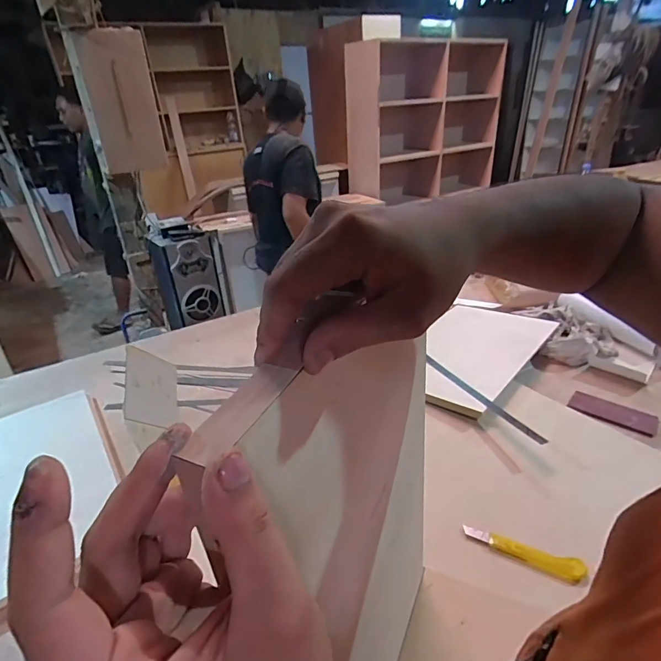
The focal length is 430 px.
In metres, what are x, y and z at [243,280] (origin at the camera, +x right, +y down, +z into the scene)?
(-0.470, -0.268, 2.288)

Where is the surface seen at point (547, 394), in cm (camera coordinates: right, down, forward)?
(54.4, 16.0, 106.9)

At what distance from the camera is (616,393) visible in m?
1.09

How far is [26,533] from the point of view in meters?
0.14

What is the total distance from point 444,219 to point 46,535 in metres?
0.23

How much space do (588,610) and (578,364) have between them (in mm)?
1014

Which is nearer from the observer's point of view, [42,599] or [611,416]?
[42,599]

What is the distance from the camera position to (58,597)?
13.6 centimetres

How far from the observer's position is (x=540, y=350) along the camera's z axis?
122.1 centimetres

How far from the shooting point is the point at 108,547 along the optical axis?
0.527 feet

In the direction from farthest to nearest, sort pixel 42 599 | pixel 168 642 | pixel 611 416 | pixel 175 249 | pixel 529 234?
pixel 175 249
pixel 611 416
pixel 529 234
pixel 168 642
pixel 42 599

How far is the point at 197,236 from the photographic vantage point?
2045 millimetres

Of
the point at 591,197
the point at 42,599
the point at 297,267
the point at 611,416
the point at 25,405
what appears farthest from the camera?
the point at 25,405

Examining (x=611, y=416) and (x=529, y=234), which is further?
(x=611, y=416)

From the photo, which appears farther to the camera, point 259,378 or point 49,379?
point 49,379

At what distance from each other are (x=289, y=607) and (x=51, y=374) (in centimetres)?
133.0

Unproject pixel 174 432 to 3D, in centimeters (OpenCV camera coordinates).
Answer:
(-6.5, 4.3, 17.8)

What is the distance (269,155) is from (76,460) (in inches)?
45.69

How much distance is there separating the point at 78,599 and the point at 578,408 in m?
1.13

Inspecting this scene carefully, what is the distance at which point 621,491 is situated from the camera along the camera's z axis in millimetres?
781

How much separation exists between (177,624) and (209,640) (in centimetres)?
3.7

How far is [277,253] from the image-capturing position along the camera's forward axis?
6.164ft

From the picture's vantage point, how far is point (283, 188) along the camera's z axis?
63.61 inches
